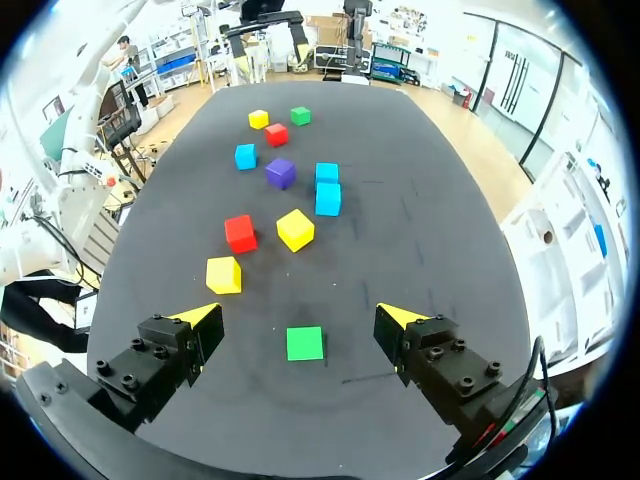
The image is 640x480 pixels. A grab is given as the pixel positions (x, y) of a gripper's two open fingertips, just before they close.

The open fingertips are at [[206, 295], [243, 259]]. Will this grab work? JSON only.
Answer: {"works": true}

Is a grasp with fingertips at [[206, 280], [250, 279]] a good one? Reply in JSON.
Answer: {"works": true}

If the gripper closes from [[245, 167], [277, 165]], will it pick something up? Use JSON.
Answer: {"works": false, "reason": "finger_hits_object"}

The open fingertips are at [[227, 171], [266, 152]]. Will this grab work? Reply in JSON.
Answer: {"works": true}

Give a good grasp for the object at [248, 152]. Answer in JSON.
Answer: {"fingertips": [[233, 162], [262, 159]]}

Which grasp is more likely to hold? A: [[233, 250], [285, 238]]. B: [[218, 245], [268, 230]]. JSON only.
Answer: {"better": "B", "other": "blocked"}

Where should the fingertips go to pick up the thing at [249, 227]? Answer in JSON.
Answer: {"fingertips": [[223, 244], [264, 232]]}

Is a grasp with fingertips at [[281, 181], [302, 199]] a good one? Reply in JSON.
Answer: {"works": false, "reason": "finger_hits_object"}

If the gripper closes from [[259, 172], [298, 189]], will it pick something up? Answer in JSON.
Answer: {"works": true}

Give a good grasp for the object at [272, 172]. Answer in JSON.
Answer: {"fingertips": [[263, 167], [305, 186]]}

